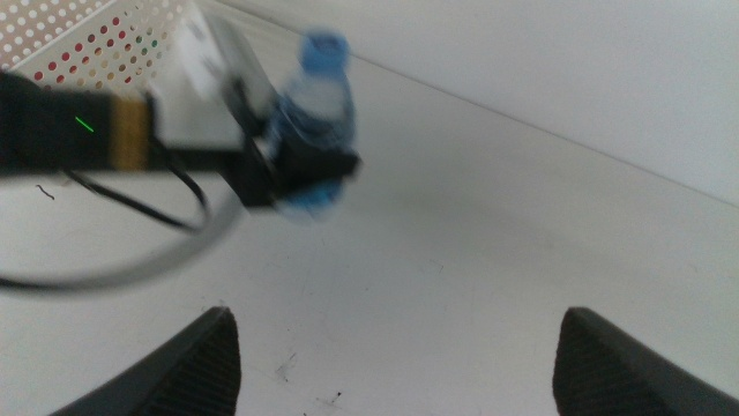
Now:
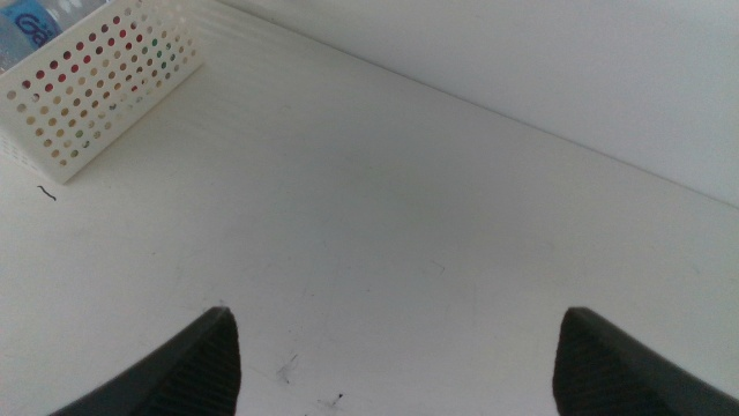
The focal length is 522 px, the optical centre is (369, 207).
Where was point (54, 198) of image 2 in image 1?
[53, 197]
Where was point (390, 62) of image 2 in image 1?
[389, 63]
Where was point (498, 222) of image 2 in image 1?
[496, 221]
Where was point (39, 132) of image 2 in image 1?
hidden
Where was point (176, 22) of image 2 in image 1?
[175, 23]
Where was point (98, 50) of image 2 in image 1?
[97, 51]
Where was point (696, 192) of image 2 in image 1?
[695, 191]
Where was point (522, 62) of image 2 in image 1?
[520, 62]
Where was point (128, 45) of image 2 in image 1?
[128, 46]
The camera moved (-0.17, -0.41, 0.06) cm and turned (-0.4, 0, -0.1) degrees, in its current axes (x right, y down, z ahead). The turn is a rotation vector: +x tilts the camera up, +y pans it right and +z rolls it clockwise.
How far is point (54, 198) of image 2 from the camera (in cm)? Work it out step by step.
Same point in image 1: (53, 197)
Lens distortion: small
Corrected for the turn = (53, 197) rotated by (0.4, 0, 0.1) degrees = (53, 193)
Disparity in y = 193 - 198 = -5 px, too small to triangulate
Depth ≈ 53.6 cm
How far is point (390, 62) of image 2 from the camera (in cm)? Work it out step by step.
Same point in image 1: (389, 63)
Lens distortion: small
Corrected for the turn = (389, 63) rotated by (0.4, 0, 0.1) degrees = (389, 59)
Disparity in y = 59 - 62 = -3 px, too small to triangulate
Depth ≈ 64.9 cm
